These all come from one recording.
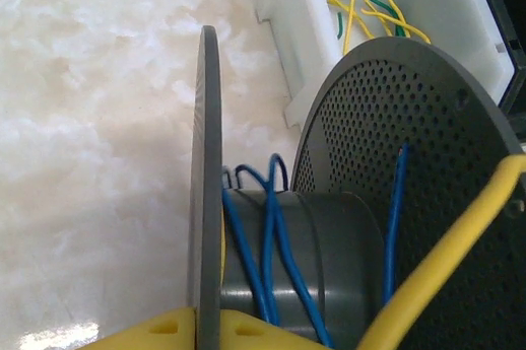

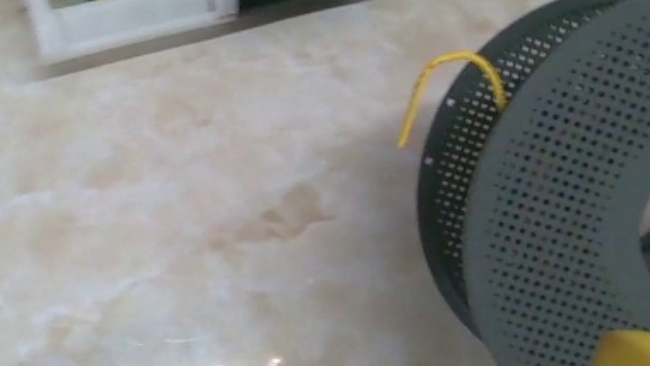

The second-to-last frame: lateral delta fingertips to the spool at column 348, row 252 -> It's 4.7 cm to the right.
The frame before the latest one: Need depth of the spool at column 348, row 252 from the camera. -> About 13.2 cm from the camera.
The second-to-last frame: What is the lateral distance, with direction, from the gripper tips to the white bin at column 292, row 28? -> Looks like 5.7 cm to the right.
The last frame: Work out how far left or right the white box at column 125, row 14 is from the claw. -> About 7.3 cm to the left, I think.
